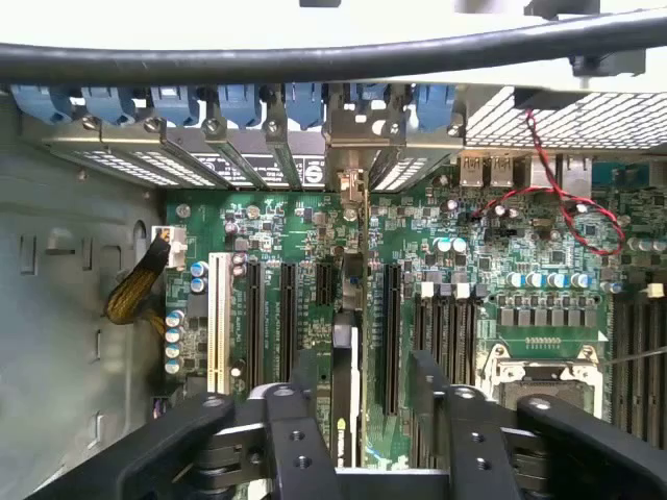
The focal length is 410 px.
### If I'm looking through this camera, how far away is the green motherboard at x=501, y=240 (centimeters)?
25 centimeters

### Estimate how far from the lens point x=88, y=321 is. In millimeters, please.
181 millimeters

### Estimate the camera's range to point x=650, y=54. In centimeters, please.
10 centimeters

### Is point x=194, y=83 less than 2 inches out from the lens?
no

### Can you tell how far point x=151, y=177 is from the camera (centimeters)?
21 centimeters

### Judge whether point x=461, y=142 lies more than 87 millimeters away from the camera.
yes

